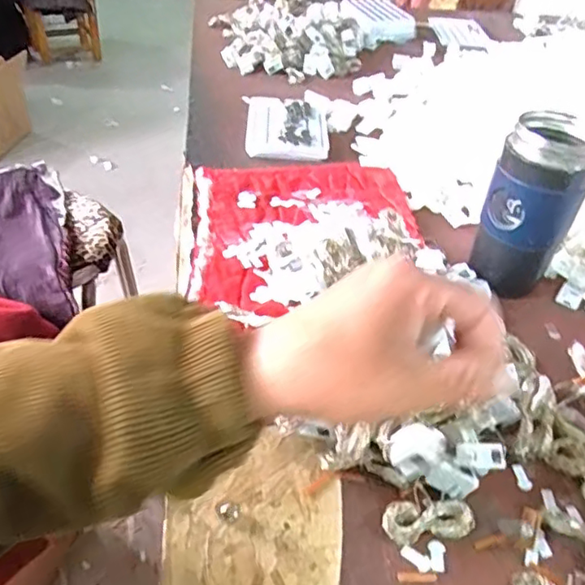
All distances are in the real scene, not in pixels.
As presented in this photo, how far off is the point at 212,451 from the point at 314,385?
0.051m

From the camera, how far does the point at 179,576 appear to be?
1.043ft

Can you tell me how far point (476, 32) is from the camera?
3.443 ft

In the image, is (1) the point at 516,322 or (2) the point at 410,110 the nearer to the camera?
(1) the point at 516,322

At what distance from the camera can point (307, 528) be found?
34.4 centimetres

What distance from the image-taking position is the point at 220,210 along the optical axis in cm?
57.8

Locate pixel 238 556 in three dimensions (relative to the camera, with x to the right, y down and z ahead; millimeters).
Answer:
(-30, 147, 328)

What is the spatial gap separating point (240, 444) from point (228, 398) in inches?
0.92

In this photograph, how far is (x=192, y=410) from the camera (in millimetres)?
236

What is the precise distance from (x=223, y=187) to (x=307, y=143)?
0.130 meters

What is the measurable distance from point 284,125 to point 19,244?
18.31 inches

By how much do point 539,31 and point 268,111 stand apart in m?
0.647

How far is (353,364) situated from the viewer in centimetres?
23.7

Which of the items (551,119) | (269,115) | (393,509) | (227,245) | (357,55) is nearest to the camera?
(393,509)

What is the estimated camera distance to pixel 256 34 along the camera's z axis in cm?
90.8

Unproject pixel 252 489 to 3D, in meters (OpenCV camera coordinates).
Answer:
(-0.025, 0.121, 0.360)

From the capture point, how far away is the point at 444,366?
9.80 inches

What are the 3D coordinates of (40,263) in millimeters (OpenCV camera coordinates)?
(-373, -43, 869)

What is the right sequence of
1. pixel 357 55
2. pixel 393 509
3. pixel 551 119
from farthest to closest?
1. pixel 357 55
2. pixel 551 119
3. pixel 393 509

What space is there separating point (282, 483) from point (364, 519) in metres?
0.054

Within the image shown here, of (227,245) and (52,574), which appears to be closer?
(227,245)

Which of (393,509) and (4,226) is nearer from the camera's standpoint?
(393,509)

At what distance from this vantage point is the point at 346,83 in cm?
86.5
